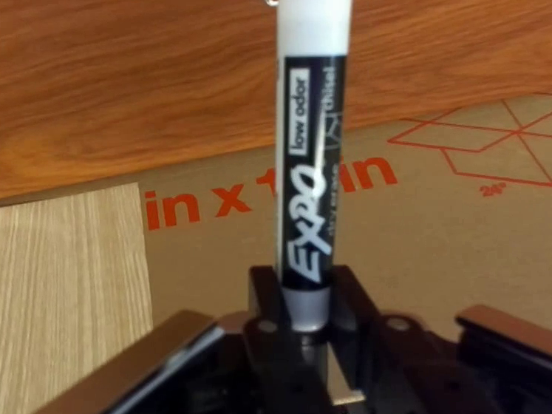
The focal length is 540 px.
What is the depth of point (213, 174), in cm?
34.3
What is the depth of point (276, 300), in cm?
14.3
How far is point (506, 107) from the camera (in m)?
0.34
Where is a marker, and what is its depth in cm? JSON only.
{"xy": [313, 14], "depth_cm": 12.3}
